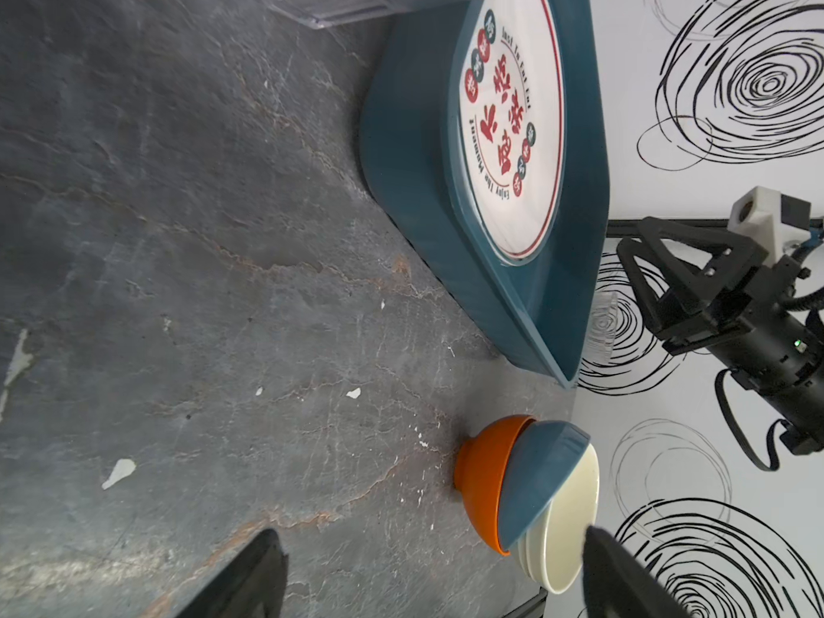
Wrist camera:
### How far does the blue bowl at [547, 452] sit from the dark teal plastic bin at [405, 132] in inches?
9.5

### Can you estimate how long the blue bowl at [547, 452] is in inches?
3.6

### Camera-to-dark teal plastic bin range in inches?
7.0

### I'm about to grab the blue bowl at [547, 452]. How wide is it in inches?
1.6

